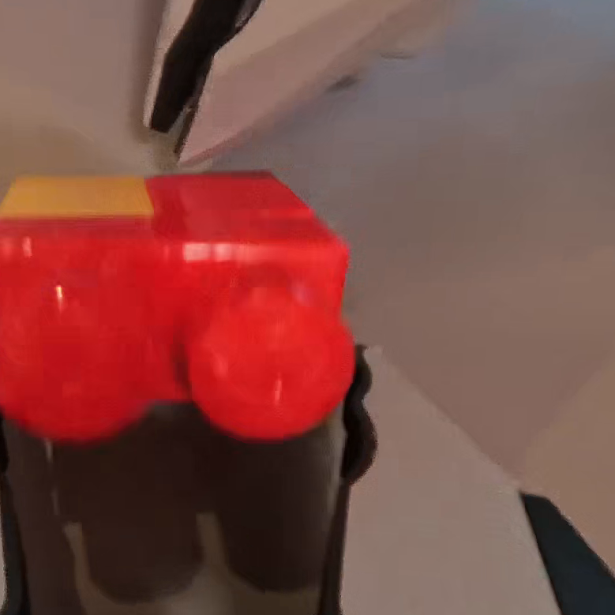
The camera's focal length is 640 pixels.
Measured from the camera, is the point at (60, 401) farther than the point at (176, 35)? Nope.
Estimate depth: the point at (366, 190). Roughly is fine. Roughly 8 in.
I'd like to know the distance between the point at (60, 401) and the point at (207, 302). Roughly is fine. Roughly 1 in.
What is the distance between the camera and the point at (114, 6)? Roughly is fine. Roughly 8 in.
